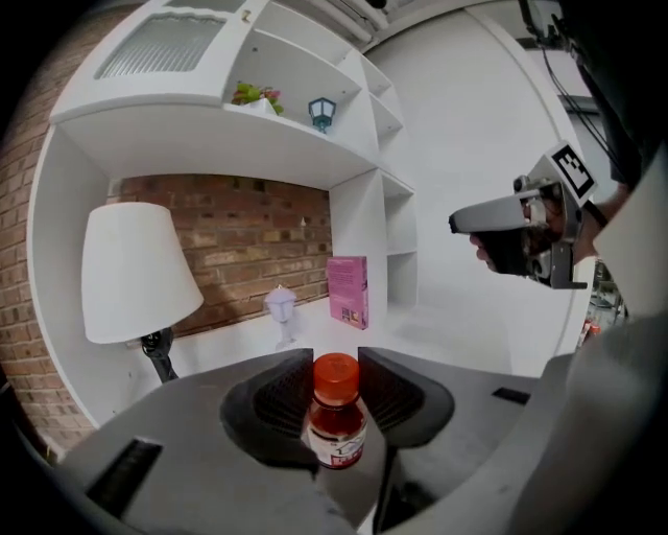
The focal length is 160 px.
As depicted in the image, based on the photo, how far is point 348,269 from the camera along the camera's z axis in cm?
51.1

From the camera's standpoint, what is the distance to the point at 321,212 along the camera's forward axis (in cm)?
67.5

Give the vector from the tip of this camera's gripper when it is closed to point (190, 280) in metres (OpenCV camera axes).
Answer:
(-0.252, -0.030, 0.099)

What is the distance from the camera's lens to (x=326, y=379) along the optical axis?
8.6 cm

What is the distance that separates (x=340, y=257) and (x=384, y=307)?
0.712 feet

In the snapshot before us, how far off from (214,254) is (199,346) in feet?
0.868

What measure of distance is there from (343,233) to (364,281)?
0.187 meters

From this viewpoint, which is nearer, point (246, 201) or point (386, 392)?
point (386, 392)

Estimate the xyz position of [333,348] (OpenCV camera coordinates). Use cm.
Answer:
(-0.6, 23.0, 41.4)

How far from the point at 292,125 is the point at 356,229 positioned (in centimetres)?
34.2

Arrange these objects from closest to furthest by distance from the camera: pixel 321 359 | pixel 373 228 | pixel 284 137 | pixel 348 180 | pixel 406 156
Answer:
pixel 321 359
pixel 284 137
pixel 373 228
pixel 348 180
pixel 406 156

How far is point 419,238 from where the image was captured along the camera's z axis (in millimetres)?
757

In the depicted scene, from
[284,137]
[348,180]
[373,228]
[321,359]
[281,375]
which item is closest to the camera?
[281,375]

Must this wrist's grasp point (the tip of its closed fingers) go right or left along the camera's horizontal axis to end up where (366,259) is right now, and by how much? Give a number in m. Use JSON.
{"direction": "right", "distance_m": 0.090}

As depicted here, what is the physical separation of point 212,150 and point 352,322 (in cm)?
62.0

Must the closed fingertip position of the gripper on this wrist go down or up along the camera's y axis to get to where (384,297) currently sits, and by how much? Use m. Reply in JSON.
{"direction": "down", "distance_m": 0.041}

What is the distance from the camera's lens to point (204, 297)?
388mm

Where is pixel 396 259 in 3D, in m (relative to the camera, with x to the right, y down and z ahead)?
(0.275, -0.032, 0.690)

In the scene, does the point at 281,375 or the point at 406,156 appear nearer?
the point at 281,375

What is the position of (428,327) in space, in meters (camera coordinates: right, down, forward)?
(0.312, 0.205, 0.467)

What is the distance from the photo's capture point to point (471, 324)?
43.4 cm

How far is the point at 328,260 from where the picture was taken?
0.578 metres

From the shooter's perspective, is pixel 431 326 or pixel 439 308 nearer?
pixel 431 326

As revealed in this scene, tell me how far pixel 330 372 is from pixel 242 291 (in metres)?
0.483

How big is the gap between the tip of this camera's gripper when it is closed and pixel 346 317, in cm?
46.0

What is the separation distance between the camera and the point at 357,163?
0.391 m

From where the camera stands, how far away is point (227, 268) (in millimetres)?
435
